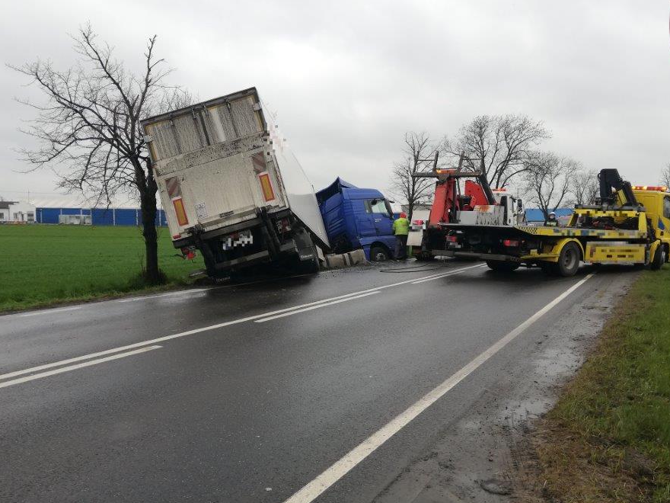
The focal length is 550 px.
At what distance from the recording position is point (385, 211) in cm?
2114

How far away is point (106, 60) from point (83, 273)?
327 inches

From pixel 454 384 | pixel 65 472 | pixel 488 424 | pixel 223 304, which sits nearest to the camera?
pixel 65 472

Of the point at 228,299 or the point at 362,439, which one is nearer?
the point at 362,439

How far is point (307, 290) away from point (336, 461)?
857 centimetres

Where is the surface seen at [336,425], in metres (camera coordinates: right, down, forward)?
(0.01, 1.33, 4.16)

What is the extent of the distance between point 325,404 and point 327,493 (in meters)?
1.51

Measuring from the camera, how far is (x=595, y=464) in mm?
3452

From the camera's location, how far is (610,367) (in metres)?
5.55

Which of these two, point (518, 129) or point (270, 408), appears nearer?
point (270, 408)

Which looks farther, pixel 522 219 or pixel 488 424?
pixel 522 219

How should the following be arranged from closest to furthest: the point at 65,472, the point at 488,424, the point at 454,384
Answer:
the point at 65,472
the point at 488,424
the point at 454,384

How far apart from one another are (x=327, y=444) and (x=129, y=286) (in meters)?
10.5

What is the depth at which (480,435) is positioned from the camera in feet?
13.1

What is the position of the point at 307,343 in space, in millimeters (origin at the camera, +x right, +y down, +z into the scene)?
(-338, 1145, 6842)

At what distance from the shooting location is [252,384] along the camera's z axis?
16.9ft

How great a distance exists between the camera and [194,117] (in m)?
12.0

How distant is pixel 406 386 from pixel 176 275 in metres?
11.1

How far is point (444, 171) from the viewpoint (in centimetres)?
1808

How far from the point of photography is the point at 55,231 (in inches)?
2534

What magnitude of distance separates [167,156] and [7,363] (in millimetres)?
6951

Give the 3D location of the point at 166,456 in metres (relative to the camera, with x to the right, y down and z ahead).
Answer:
(-1.11, 1.34, 3.59)

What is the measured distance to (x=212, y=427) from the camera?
4076 millimetres
